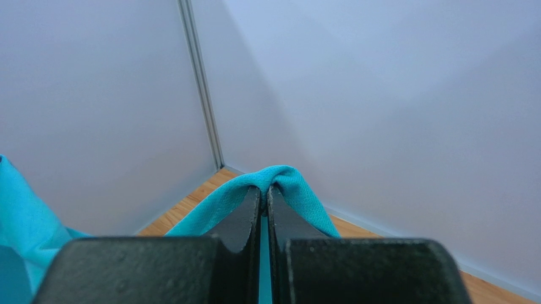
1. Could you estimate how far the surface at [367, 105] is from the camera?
Approximately 27.0in.
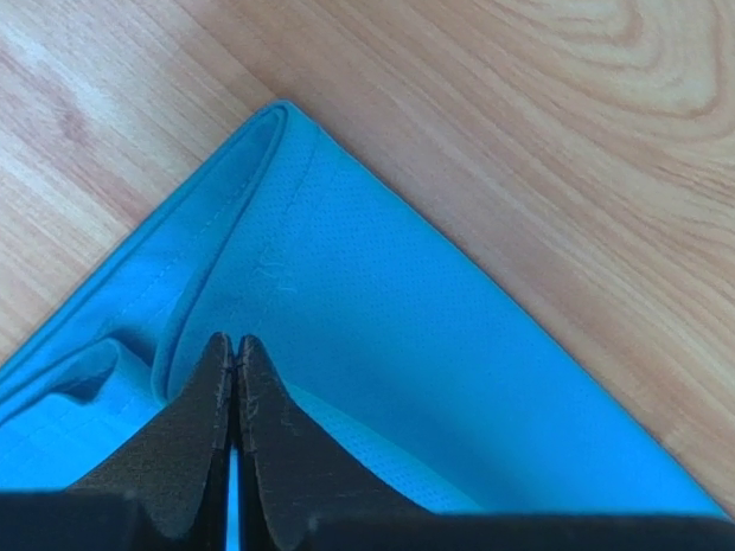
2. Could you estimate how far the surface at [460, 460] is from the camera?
Approximately 9.9in.
